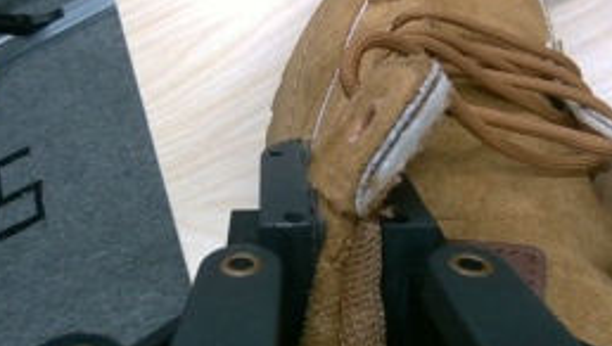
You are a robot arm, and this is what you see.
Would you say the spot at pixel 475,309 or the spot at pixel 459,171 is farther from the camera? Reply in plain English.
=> The spot at pixel 459,171 sits farther back.
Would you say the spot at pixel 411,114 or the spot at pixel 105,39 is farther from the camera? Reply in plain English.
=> The spot at pixel 105,39 sits farther back.
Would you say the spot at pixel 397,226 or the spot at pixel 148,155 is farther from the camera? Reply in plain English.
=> The spot at pixel 148,155 sits farther back.
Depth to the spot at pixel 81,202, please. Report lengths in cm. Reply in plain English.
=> I'd estimate 106.9 cm.
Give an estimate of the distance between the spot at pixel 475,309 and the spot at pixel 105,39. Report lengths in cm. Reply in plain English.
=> I'd say 133.2 cm.
